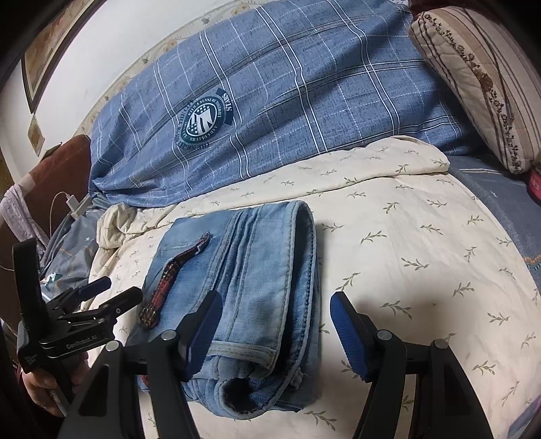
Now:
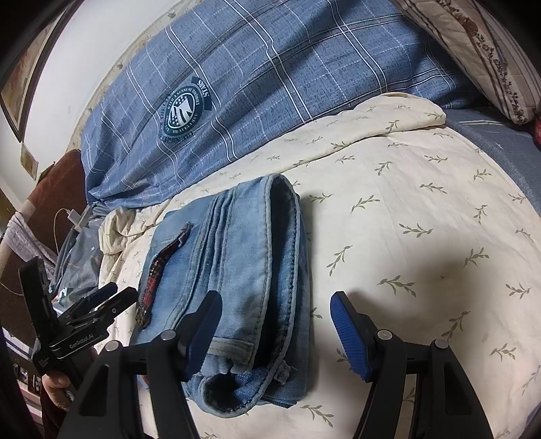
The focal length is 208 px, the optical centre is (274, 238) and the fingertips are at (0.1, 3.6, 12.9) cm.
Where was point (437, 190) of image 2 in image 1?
[434, 231]
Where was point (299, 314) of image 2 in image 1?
[311, 328]
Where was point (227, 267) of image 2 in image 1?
[248, 280]
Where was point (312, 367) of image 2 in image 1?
[319, 377]
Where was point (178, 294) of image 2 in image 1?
[192, 300]
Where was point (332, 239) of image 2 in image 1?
[341, 266]
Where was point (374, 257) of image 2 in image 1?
[378, 284]
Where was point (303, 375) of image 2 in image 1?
[311, 382]
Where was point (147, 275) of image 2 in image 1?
[159, 276]
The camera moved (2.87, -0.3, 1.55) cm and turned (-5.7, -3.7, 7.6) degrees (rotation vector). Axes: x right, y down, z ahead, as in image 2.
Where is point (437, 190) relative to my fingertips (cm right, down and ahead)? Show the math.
In image 1: (434, 231)
Lens distortion: too large to triangulate
Estimated depth ≈ 13.8 cm
Right of the camera ≈ 14.4 cm
Down from the camera ≈ -4.2 cm
Offset = (right, down, depth) - fingertips = (14.4, -4.2, 13.8) - (0.1, 3.6, 12.9) = (14.3, -7.8, 0.9) cm
Would the fingertips close on that exact spot? no
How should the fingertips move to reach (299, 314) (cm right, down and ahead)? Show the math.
In image 1: (311, 328)
Lens distortion: too large to triangulate
Estimated depth ≈ 13.3 cm
Right of the camera ≈ 1.7 cm
Down from the camera ≈ 5.1 cm
Offset = (right, down, depth) - fingertips = (1.7, 5.1, 13.3) - (0.1, 3.6, 12.9) = (1.6, 1.5, 0.4) cm
Would the fingertips close on that exact spot? maybe
